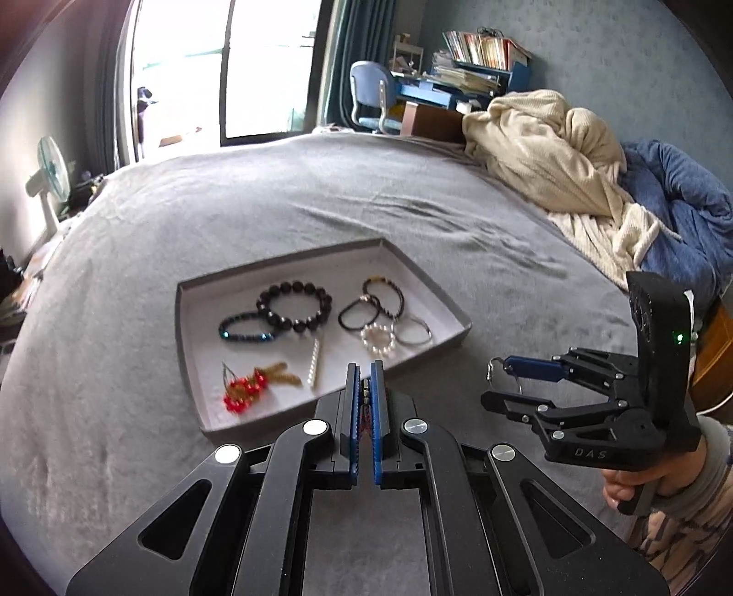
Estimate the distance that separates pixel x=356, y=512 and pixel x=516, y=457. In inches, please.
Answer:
roughly 6.8 inches
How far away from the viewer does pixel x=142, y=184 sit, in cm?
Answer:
roughly 52.9 centimeters
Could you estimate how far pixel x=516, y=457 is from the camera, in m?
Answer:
roughly 0.061 meters
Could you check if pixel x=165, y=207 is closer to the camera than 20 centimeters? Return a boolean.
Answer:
false
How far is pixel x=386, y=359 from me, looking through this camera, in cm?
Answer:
roughly 29.6 centimeters
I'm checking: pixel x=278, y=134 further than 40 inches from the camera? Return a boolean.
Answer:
true
